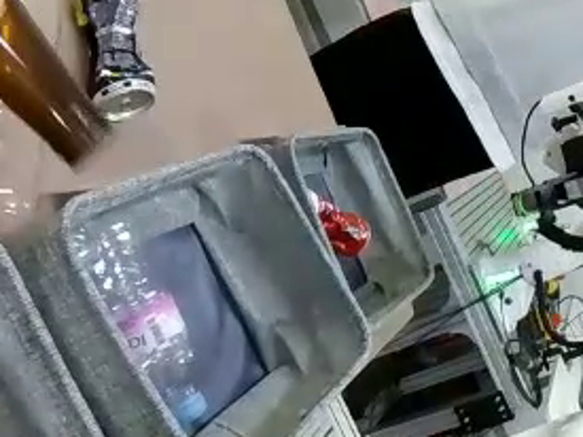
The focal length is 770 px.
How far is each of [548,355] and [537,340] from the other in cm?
8.7

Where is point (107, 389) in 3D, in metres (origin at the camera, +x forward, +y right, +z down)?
(0.469, -0.118, 0.106)

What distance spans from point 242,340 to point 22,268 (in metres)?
0.29

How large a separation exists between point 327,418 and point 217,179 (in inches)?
19.87

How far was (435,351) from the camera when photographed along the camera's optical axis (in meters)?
2.30

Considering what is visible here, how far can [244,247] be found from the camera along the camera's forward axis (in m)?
0.74

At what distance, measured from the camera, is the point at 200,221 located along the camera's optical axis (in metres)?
0.73

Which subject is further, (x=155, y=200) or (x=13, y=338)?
(x=155, y=200)

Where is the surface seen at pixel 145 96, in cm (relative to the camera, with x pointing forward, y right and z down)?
(66.4, -13.0, -10.6)

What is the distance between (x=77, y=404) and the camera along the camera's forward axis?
423mm

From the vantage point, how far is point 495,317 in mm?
2047

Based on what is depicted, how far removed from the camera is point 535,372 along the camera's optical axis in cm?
214.4

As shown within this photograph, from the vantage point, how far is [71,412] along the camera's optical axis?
425 mm

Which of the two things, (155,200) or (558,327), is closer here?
(155,200)

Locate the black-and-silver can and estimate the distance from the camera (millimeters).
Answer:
(119, 71), 651 millimeters

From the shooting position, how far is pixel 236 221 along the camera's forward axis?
73.7cm

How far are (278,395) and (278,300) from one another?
9.6 cm

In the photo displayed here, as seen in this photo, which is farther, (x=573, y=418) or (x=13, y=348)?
(x=573, y=418)

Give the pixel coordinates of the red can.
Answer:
[342, 230]
